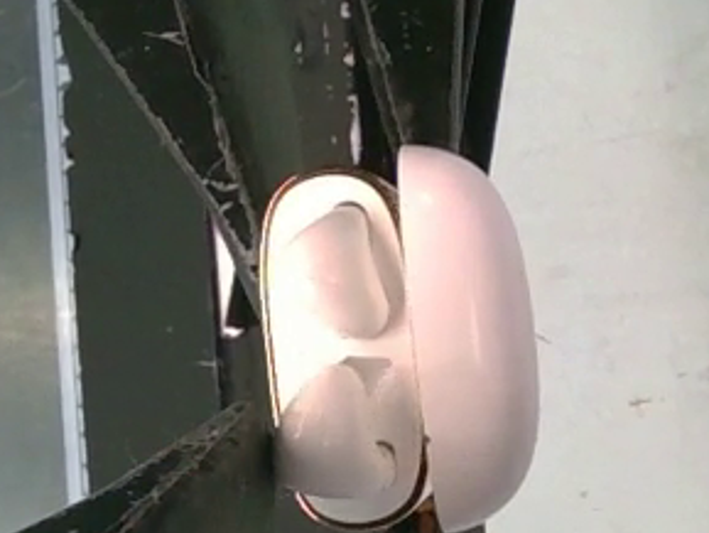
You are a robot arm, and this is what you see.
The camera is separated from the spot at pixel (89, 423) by 0.412 m.
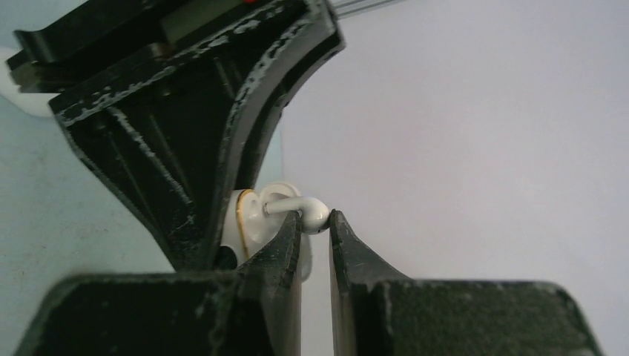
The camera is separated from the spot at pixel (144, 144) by 0.116 m.
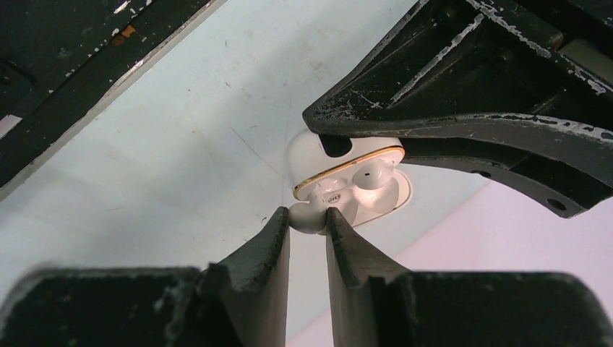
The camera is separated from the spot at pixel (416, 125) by 0.122 m.
